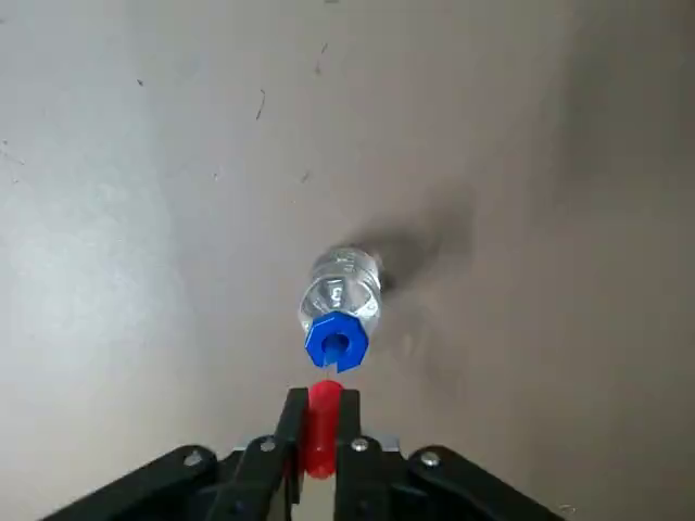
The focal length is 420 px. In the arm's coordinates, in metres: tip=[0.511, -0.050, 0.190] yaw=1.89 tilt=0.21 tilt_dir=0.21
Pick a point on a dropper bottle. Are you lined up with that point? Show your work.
Dropper bottle: pixel (346, 287)
Going straight down, the gripper lands at: (339, 294)
Gap right in the image ≈ 0.005 m
Gap up in the image ≈ -0.002 m
Image right, in the arm's axes = (cos(yaw), sin(yaw)) = (cos(1.89), sin(1.89)) = (-0.314, 0.949)
Image up, in the arm's axes = (-sin(yaw), cos(yaw)) = (-0.949, -0.314)
Move = gap right × image right + gap up × image up = 0.005 × (-0.314, 0.949) + (-0.002) × (-0.949, -0.314) = (0.000, 0.005) m
New position = tip + move = (0.511, -0.050) + (0.000, 0.005) = (0.511, -0.045) m
Length of the move = √(0.000² + 0.005²) = 0.005 m
Lined up (within 0.02 m)? 0.005 < 0.02, so yes
